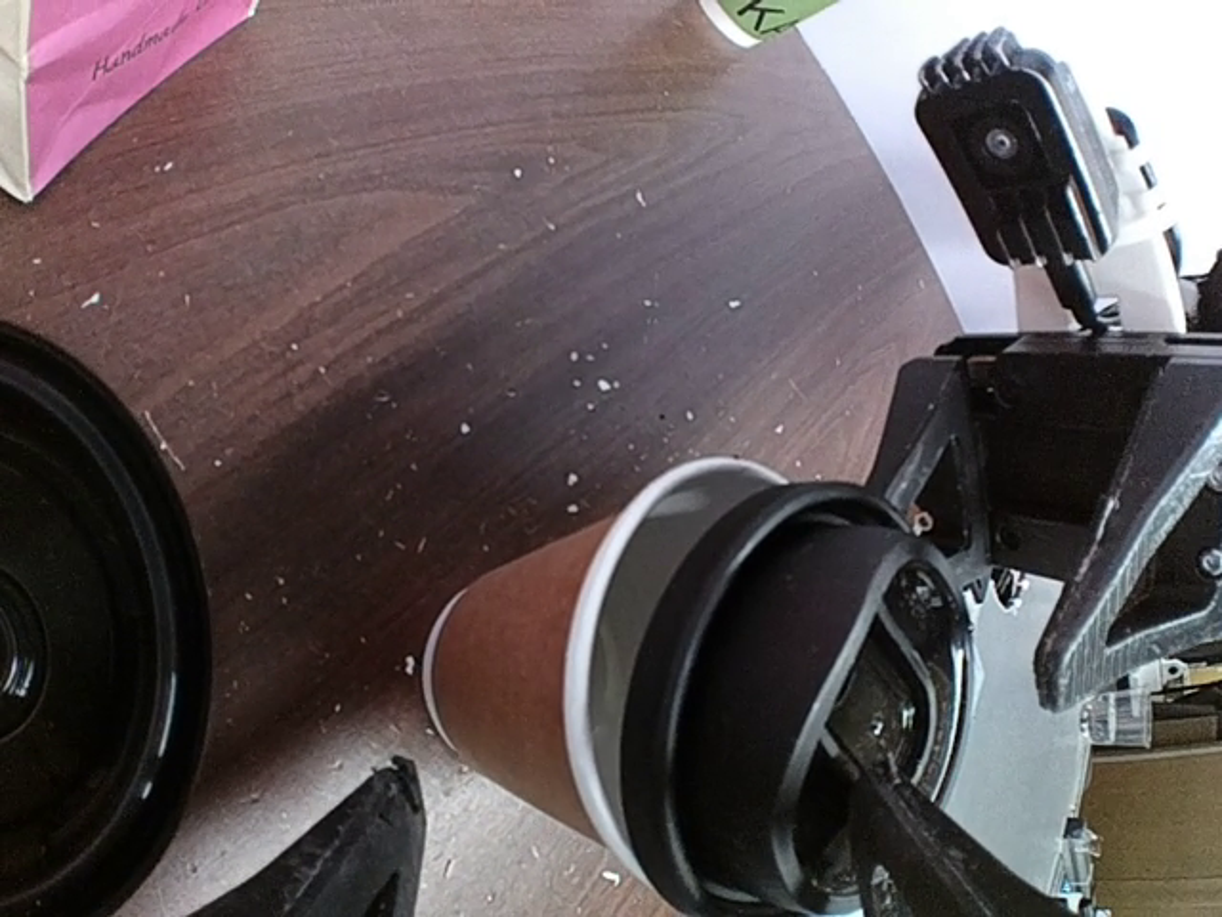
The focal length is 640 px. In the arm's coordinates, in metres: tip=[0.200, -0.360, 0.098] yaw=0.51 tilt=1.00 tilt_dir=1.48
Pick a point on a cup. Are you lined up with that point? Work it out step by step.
Cup: at (562, 696)
Going straight down, the gripper lands at: (635, 805)
Gap right in the image: about -0.012 m
Gap up in the image: about 0.018 m
Image right, in the arm's axes = (cos(yaw), sin(yaw)) = (cos(0.51), sin(0.51)) = (0.873, 0.488)
Image up, in the arm's axes = (-sin(yaw), cos(yaw)) = (-0.488, 0.873)
Move = gap right * image right + gap up * image up = -0.012 * (0.873, 0.488) + 0.018 * (-0.488, 0.873) = (-0.019, 0.010) m
Goal = tip + move = (0.200, -0.360) + (-0.019, 0.010) = (0.181, -0.350) m
Distance to move = sqrt((-0.019)^2 + 0.010^2) = 0.021 m
Lined up (within 0.02 m)? 0.021 >= 0.02, so no
